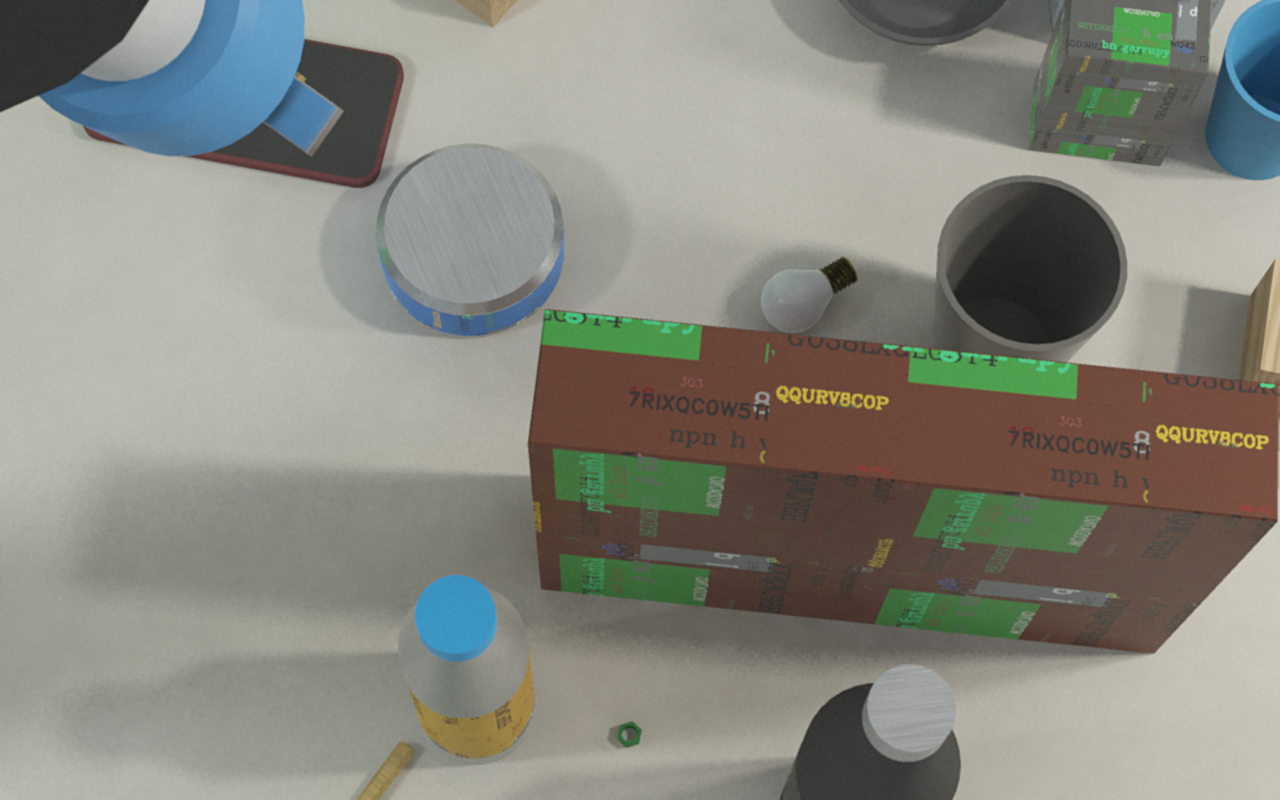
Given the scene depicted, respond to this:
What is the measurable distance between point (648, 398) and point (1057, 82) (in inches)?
11.92

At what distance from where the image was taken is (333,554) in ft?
3.44

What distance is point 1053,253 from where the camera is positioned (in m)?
1.04

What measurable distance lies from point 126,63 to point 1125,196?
0.59m

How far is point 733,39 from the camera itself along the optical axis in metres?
1.14

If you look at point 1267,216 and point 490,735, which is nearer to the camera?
point 490,735

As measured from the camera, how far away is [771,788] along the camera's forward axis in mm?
1018

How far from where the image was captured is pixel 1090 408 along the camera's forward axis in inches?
33.94

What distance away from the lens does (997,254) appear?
105.6cm

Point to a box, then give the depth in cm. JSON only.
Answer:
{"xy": [892, 481], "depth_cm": 85.2}

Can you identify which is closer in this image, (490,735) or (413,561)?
(490,735)

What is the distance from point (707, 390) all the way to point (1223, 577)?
0.733 feet

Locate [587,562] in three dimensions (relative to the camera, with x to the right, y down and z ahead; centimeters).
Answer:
(-2.2, 6.9, 99.6)

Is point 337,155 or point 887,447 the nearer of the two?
point 887,447

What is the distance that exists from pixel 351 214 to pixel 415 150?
4.4 cm

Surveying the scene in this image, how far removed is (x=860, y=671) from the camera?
1.04m

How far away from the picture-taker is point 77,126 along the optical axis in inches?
44.05

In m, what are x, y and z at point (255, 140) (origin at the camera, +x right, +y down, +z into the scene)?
(-0.181, -0.122, 1.109)
